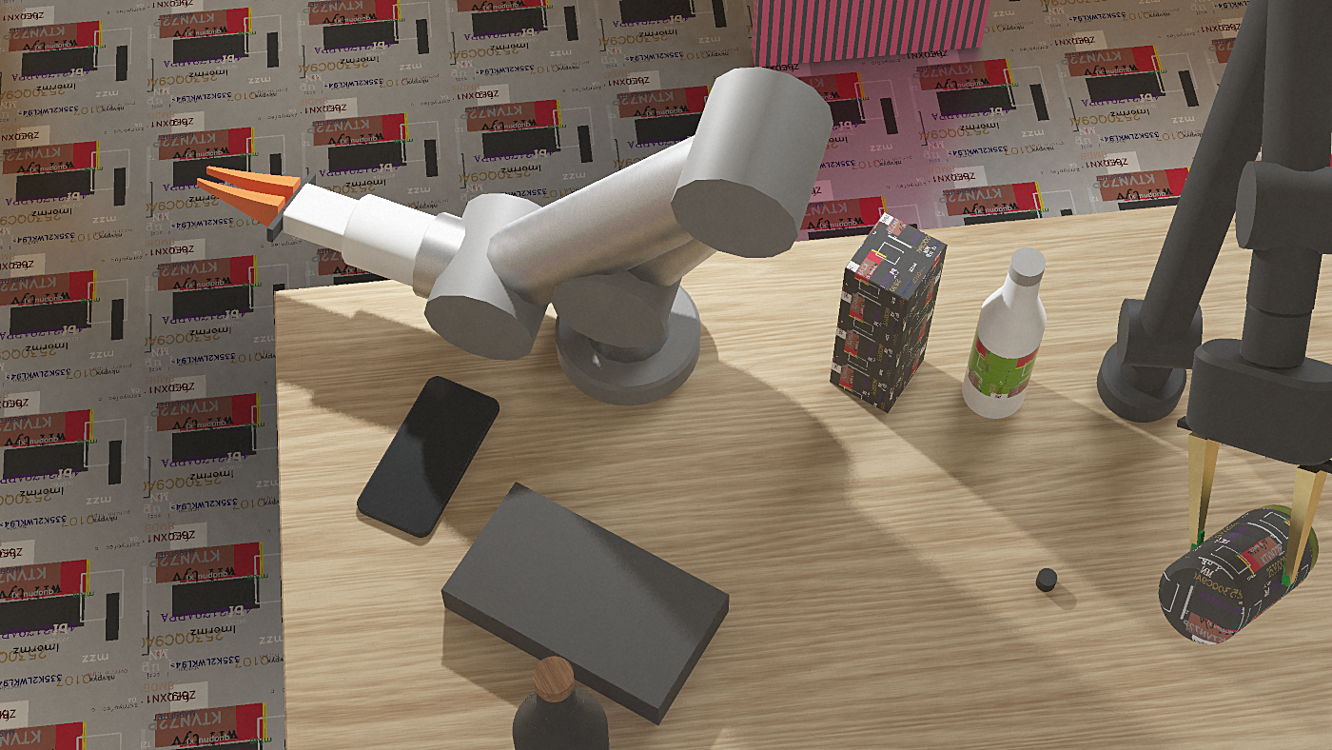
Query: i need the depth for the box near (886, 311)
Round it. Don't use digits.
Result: One hundred ninety centimetres.
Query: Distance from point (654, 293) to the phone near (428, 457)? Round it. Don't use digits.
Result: Twenty-eight centimetres.
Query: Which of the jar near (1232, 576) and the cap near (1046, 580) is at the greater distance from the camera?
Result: The cap.
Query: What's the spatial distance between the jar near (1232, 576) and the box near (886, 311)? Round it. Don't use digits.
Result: Forty-eight centimetres.
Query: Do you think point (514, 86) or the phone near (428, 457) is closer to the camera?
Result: The phone near (428, 457).
